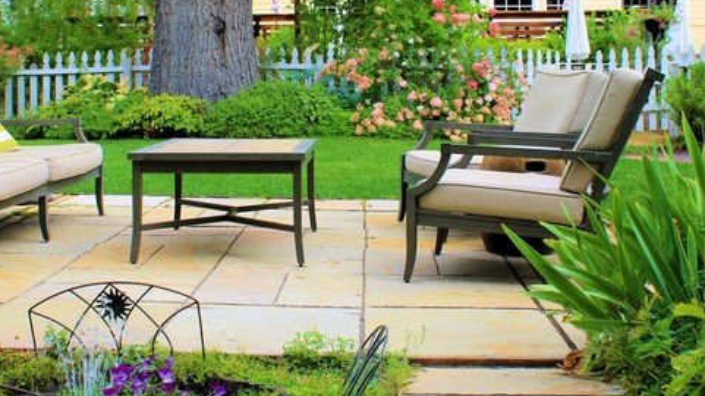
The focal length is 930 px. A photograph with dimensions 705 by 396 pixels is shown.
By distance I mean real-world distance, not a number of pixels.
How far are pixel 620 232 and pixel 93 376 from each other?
158 cm

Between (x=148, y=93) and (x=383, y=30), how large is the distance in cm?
292

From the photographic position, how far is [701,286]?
8.74ft

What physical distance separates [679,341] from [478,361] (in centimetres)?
63

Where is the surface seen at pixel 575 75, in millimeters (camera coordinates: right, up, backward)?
(1163, 641, -4909)

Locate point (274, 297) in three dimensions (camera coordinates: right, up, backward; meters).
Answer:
(-0.32, -0.40, -3.75)

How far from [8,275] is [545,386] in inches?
99.1

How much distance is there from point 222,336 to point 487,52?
8.71m

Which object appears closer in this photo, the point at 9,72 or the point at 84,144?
the point at 84,144

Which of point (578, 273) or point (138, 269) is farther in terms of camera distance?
point (138, 269)

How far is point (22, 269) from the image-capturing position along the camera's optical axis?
4.23 m

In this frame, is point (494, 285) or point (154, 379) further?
point (494, 285)

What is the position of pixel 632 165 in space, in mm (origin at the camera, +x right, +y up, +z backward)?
(2399, 285, -8096)

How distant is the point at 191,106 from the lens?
10358 mm

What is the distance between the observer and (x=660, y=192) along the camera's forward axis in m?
2.77

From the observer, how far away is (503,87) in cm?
1105

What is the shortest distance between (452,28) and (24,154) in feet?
23.3

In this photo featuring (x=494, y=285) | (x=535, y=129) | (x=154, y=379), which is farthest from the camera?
(x=535, y=129)

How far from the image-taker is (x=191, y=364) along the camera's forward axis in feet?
8.90

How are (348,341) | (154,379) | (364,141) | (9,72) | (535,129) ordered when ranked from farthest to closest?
(9,72), (364,141), (535,129), (348,341), (154,379)

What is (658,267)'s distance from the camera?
277 cm

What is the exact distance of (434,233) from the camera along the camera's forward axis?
17.3 ft

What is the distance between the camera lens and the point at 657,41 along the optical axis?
1439 cm
